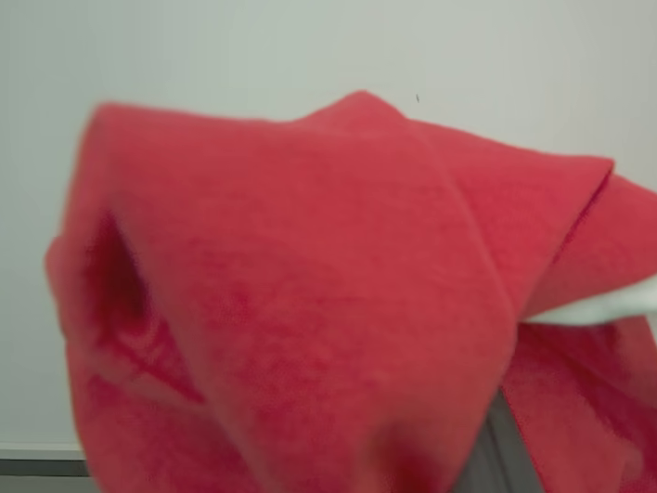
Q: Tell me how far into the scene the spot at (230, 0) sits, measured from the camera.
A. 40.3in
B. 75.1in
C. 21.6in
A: C
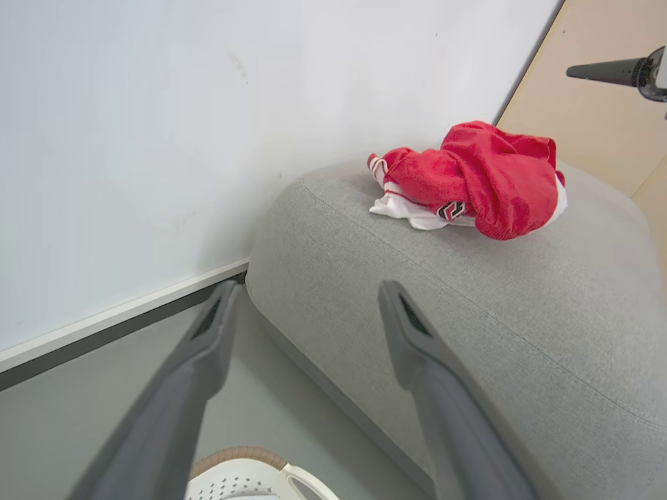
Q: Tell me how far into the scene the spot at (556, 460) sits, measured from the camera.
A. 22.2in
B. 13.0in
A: B
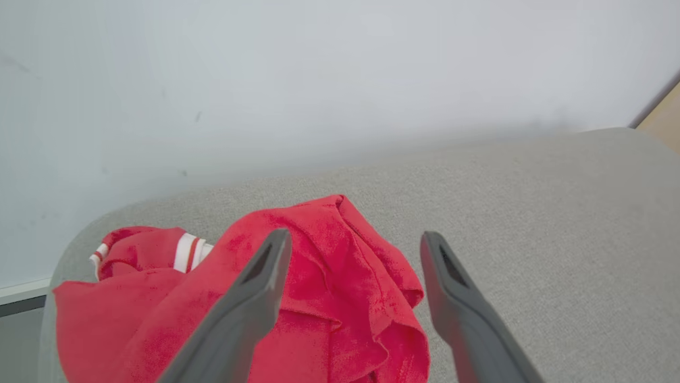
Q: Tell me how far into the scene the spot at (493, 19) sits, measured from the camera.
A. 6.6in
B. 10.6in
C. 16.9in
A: C
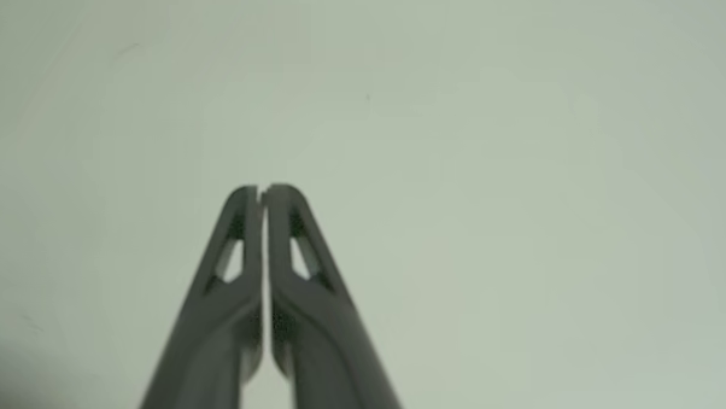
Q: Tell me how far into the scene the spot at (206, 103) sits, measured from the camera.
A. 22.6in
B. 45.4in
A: A
